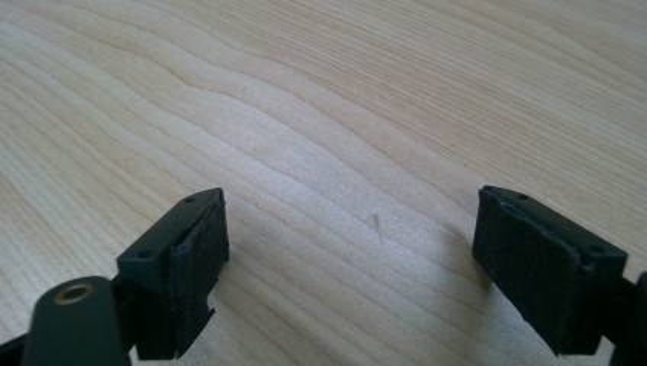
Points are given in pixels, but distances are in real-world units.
* **distance between the spot at pixel column 255, row 147 and the spot at pixel column 354, row 349:** 7.6 cm
* **closest between the spot at pixel column 380, row 75 and the spot at pixel column 556, row 328:** the spot at pixel column 556, row 328
* **the spot at pixel column 496, row 136 vs the spot at pixel column 257, row 25 closest:** the spot at pixel column 496, row 136
* **the spot at pixel column 255, row 147 camera distance:** 12.4 cm
* **the spot at pixel column 263, row 154 distance from lens:** 12.2 cm
* **the spot at pixel column 354, row 349 depth estimate:** 9.2 cm
